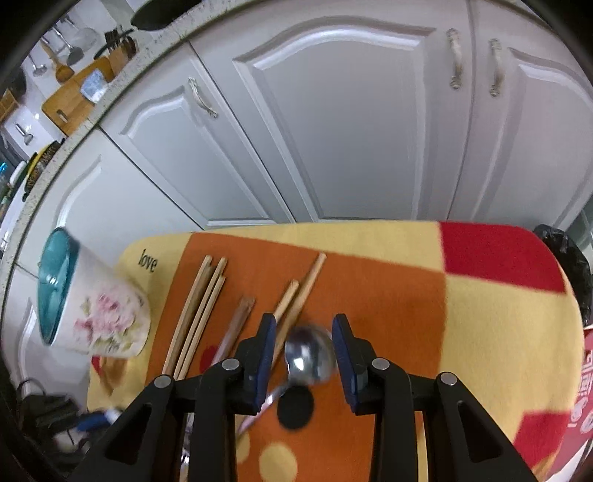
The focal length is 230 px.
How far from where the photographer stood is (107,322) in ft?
0.523

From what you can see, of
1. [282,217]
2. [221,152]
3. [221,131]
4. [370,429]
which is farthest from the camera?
[282,217]

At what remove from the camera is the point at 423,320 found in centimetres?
13.5

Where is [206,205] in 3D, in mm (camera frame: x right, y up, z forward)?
(-325, 205, 748)

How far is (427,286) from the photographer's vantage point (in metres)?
0.144

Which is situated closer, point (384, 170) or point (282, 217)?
point (384, 170)

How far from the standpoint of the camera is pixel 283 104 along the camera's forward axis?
1.131 ft

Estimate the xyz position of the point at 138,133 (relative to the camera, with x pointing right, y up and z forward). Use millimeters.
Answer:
(-442, 358, 439)

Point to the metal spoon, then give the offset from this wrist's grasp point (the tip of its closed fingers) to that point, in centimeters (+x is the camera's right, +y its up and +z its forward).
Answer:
(309, 356), offset (0.6, -2.0, 0.2)

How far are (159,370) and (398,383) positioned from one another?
0.745 ft

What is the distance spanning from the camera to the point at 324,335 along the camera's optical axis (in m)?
0.139

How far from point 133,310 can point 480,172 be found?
62.2 centimetres

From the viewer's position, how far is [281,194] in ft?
1.990

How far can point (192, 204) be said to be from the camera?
0.759 metres

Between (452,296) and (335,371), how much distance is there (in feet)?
0.318

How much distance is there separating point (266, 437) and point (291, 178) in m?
0.526

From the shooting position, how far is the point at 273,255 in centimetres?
19.9

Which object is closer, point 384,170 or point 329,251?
point 329,251
